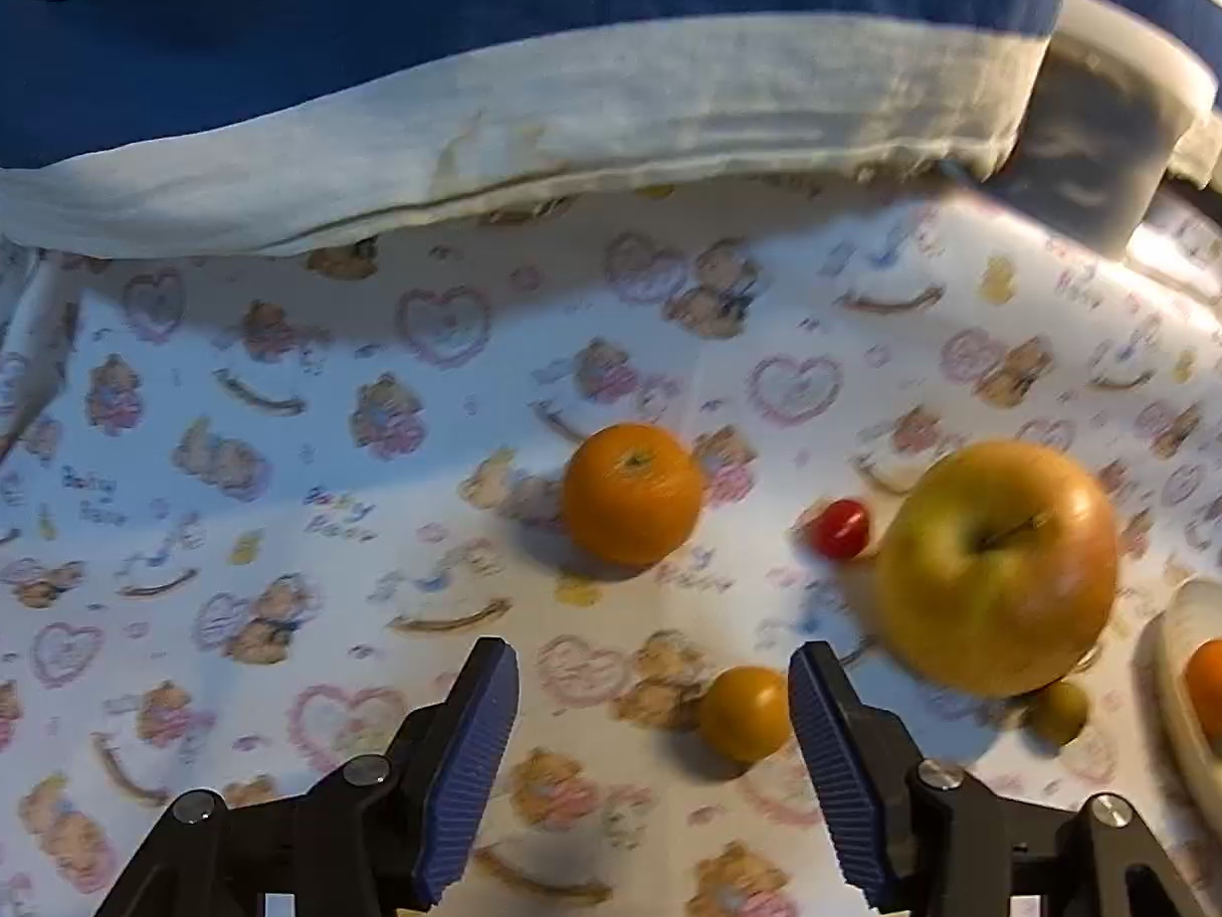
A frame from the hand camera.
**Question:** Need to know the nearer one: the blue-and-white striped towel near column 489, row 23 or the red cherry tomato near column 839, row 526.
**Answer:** the blue-and-white striped towel

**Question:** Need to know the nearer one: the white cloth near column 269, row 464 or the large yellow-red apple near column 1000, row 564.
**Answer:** the large yellow-red apple

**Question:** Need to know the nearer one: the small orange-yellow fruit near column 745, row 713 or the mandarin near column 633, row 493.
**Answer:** the small orange-yellow fruit

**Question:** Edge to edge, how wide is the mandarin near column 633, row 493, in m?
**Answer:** I'd put it at 0.049m.

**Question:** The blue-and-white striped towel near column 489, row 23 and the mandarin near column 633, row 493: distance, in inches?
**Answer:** I get 5.8in.

